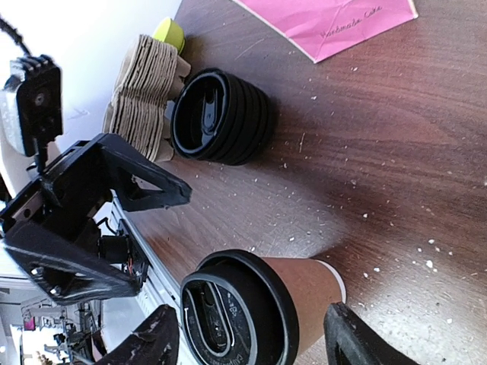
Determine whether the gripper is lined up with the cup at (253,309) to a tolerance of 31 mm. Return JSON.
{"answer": true}
